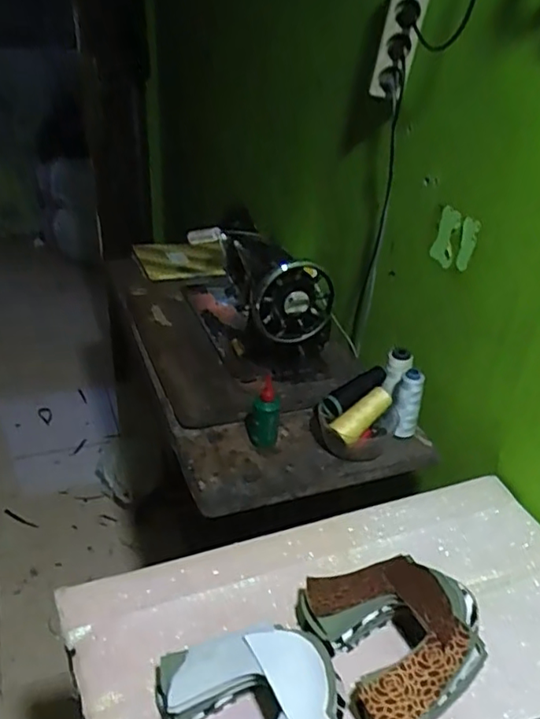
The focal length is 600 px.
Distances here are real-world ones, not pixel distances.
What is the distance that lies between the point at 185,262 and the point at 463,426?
76.6cm

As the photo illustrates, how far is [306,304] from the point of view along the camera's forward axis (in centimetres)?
95.5

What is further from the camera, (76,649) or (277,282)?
(277,282)

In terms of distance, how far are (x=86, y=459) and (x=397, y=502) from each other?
1322 mm

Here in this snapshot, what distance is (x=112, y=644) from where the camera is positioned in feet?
1.977

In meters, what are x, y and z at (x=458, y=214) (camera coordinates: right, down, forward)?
(0.268, -0.204, 0.860)

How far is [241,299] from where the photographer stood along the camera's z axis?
1253mm

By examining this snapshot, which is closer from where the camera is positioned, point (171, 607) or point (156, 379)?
point (171, 607)

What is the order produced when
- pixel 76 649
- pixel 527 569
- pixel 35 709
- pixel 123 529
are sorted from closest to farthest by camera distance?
pixel 76 649, pixel 527 569, pixel 35 709, pixel 123 529

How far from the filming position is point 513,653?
2.045ft

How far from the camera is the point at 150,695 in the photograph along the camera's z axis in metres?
0.561

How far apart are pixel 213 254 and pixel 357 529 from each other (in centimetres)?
81.2

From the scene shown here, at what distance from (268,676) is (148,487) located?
1218 mm

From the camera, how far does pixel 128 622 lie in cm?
62.5

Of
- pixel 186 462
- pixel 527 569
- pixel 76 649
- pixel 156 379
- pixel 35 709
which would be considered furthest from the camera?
pixel 35 709

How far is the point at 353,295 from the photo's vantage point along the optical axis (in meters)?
1.151

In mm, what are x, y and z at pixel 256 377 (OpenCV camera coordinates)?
(-23, 31, 1011)

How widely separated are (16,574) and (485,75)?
4.871 feet

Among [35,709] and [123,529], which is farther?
[123,529]

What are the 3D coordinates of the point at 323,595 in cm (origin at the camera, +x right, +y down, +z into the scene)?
(5.8, 25.5, 62.6)

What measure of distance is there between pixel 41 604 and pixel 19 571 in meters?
0.118

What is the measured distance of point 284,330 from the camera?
976mm

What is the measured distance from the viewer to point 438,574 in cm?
59.6
